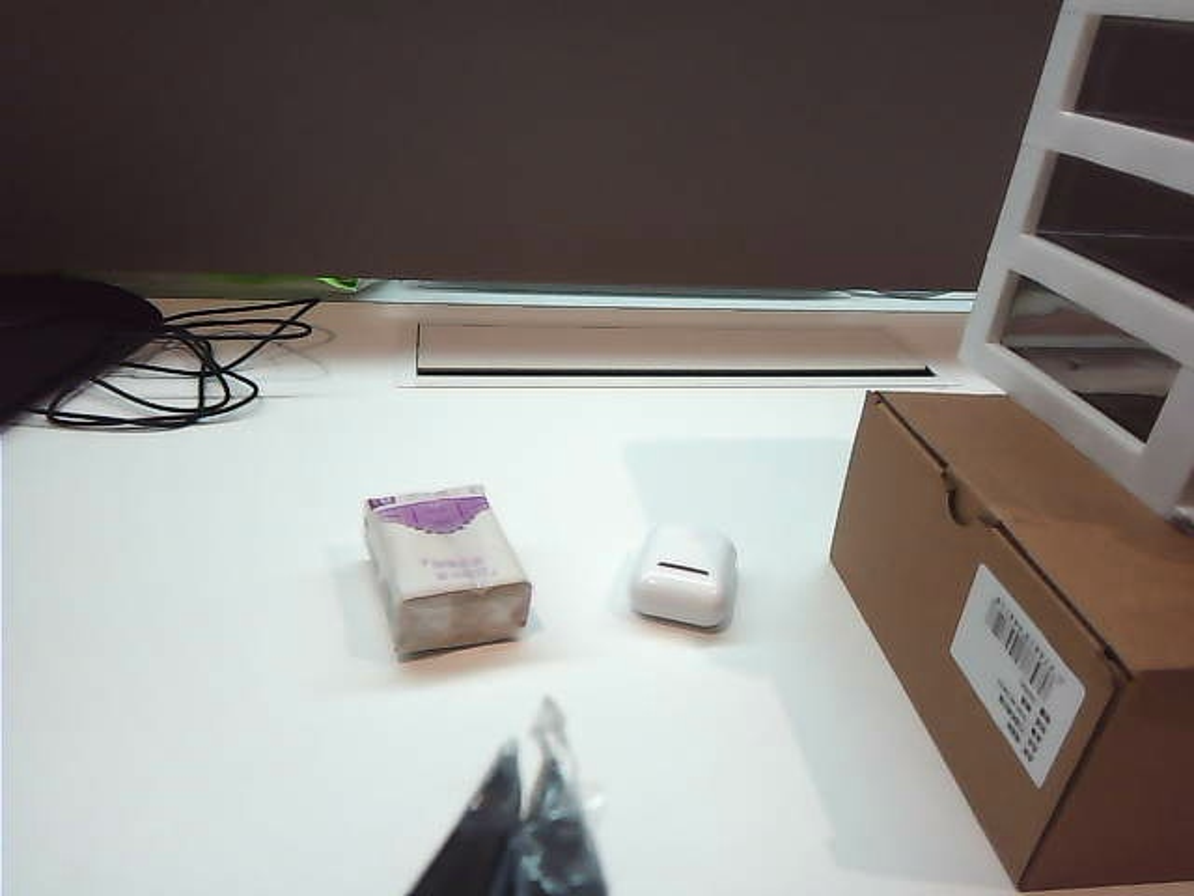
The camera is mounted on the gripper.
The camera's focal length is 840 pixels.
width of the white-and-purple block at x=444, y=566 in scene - 55 millimeters.
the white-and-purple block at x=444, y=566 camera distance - 335 millimeters.
